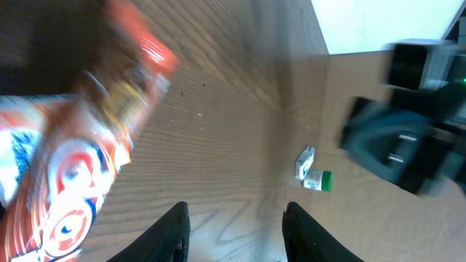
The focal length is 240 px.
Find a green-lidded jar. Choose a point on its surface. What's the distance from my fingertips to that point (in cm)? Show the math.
Where the fingertips would meet: pixel (232, 214), depth ≈ 9.5 cm
Green-lidded jar: pixel (317, 181), depth ≈ 74.3 cm
Ahead = object depth - fingertip depth = 74.3 - 9.5 = 64.8 cm
Right of the fingertips ≈ 26.3 cm
Down from the fingertips ≈ 12.5 cm
Total distance = √(ahead² + right² + down²) = √(64.8² + 26.3² + 12.5²) = 71.0 cm
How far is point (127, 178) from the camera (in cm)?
20.5
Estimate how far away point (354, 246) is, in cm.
83.1
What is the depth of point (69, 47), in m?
0.155
